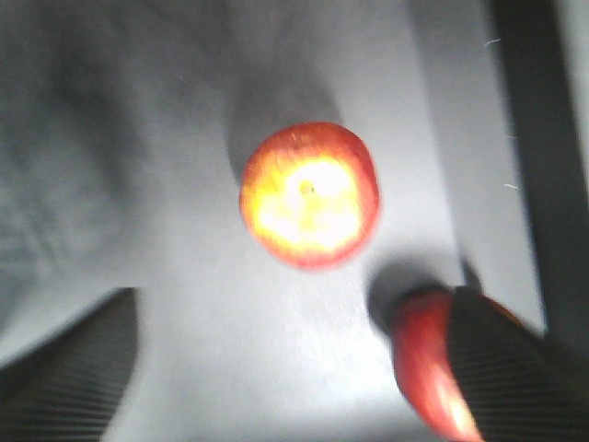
(1) Find a red apple. Give the pixel, then the depth in m.
Solution: (309,194), 0.197 m
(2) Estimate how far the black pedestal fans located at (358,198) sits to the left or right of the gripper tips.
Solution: No black pedestal fans in view, so I can't say.
